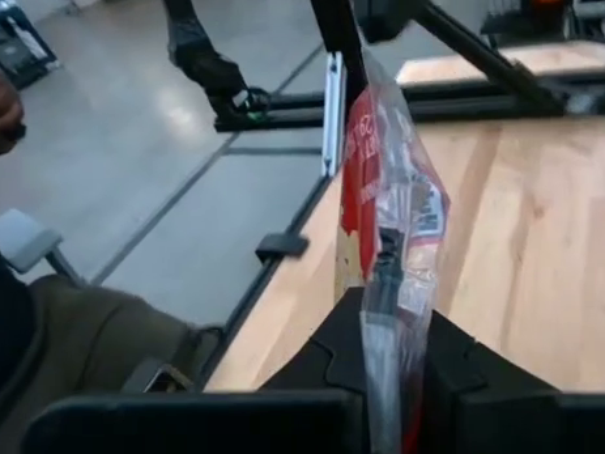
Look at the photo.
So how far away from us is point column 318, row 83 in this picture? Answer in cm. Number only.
276.1
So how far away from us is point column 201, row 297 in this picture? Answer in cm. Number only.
168.5
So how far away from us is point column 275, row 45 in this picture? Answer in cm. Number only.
358.9
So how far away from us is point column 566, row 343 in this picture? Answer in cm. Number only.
27.5
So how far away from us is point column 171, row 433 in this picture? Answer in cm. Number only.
3.6
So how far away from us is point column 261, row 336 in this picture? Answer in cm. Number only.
38.0
